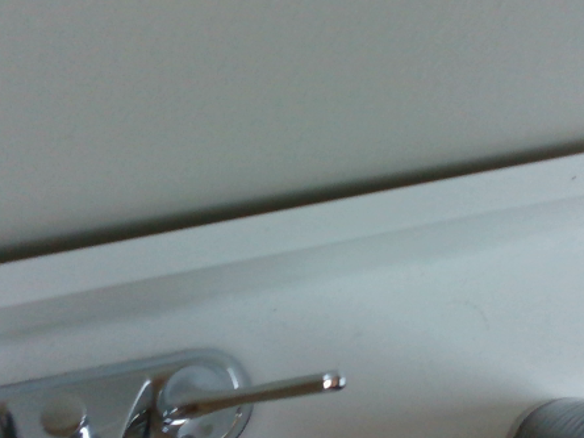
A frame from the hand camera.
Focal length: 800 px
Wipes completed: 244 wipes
[request] Can you measure the faucet handle near [261, 391] to the point at [379, 376]? [centimetres] A rough figure will do. Say it as you would aloud.
[reply] nine centimetres
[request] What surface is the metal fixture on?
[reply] It is mounted on a smooth white surface with a raised edge.
[request] How far is the point at [246, 96] from where the picture was taken? [centimetres] A rough figure will do. Say it as you would aloud.
[reply] twenty-four centimetres
[request] The point at [379, 376] vs the faucet handle near [261, 391]: is the first one nearer the camera?
[reply] no
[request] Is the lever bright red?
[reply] No, it's silver chrome.
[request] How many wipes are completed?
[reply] 244 wipes have been completed.
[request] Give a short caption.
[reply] A shiny chrome fixture with a lever sits below a pale grey surface.
